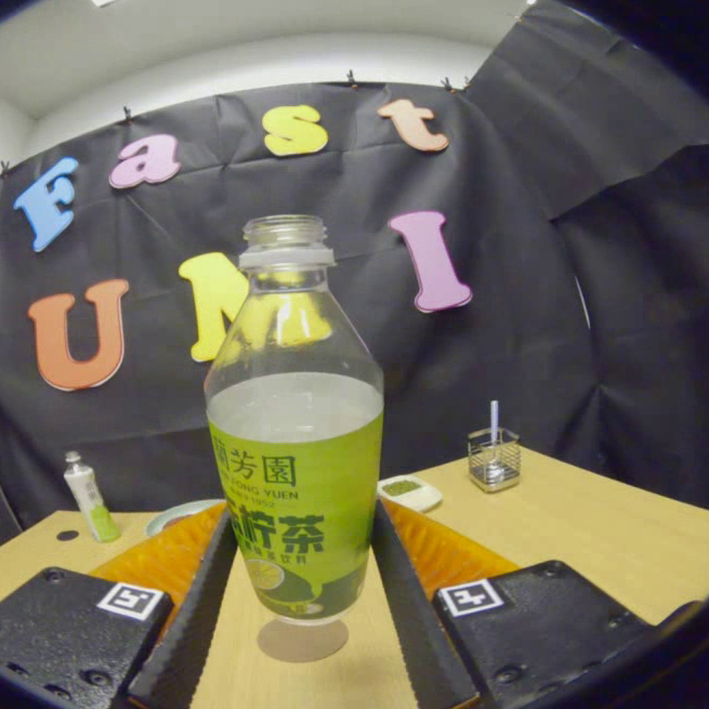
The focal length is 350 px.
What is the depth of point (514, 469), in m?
0.50
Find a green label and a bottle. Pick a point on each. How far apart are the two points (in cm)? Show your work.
Green label: pixel (299, 485), depth ~ 9.8 cm
Bottle: pixel (293, 379), depth ~ 9.8 cm
Gap in the image plane ~ 3.6 cm
Depth gap = 9.8 - 9.8 = 0.0 cm
Straight-line distance = sqrt(gap in the image plane**2 + depth gap**2) = sqrt(3.6**2 + 0.0**2) = 3.6 cm
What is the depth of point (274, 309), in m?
0.10
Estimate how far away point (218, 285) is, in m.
0.82
